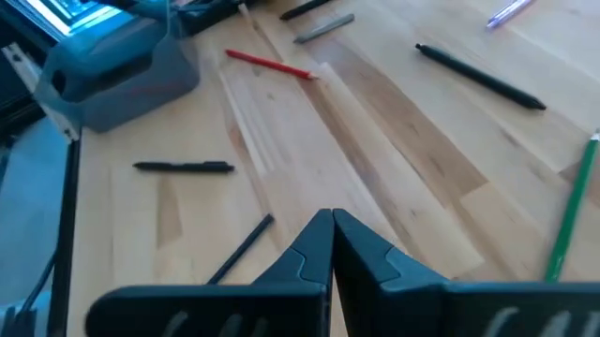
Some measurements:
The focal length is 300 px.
The nearer to the camera, of the spot at (580, 78) and the spot at (210, 80), is the spot at (580, 78).
The distance from the camera to the spot at (44, 69) is 41.2 cm.
A string stretched from the spot at (136, 160) to the spot at (580, 78) would measure 48.7 cm.
The camera sees the spot at (143, 275) at a depth of 29.7 cm.
The distance from the camera to the spot at (136, 160) is 38.7 cm.
